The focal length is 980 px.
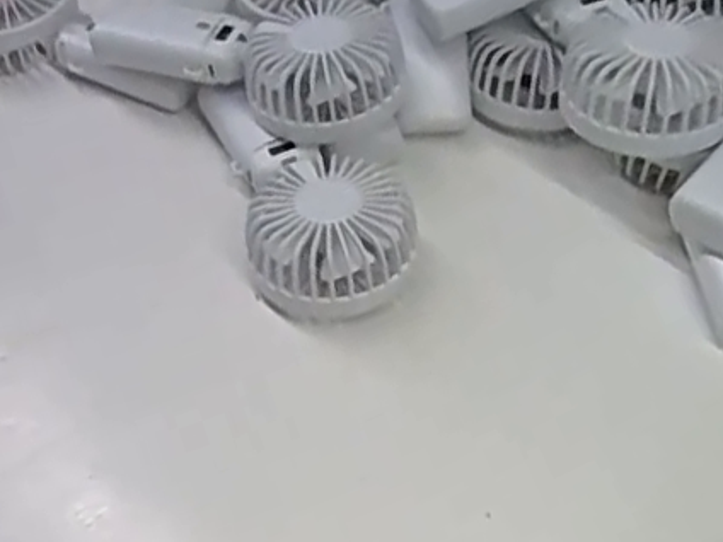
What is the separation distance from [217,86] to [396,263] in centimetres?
15.9

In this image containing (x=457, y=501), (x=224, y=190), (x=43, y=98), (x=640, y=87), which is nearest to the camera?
(x=457, y=501)

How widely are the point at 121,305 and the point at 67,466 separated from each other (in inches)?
3.69

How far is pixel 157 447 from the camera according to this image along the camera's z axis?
0.469 meters

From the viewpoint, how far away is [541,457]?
458 mm

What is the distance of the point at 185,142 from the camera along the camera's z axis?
57.8 centimetres

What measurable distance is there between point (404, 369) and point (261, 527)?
10.5cm

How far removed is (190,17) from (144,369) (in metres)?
0.212

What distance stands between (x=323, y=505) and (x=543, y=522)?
9.7 cm

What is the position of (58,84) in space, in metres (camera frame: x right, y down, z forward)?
(-0.196, -0.121, 0.626)

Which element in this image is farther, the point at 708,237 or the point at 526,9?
the point at 526,9

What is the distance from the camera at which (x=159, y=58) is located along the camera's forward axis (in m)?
0.568

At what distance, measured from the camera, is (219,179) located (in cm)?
55.4

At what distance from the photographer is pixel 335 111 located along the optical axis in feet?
1.732

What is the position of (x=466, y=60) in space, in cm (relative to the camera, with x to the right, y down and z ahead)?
(6.0, -12.1, 57.3)

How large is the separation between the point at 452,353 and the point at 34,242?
0.786 feet

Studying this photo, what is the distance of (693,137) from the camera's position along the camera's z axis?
494 millimetres

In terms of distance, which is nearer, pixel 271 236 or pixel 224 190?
pixel 271 236

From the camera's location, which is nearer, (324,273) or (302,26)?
(324,273)

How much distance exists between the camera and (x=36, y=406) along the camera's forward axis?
476 millimetres

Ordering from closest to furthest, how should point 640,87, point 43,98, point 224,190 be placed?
point 640,87 → point 224,190 → point 43,98

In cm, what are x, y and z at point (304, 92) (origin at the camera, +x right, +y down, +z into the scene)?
(-3.1, -9.6, 52.8)

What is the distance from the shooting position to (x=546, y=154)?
0.585 m
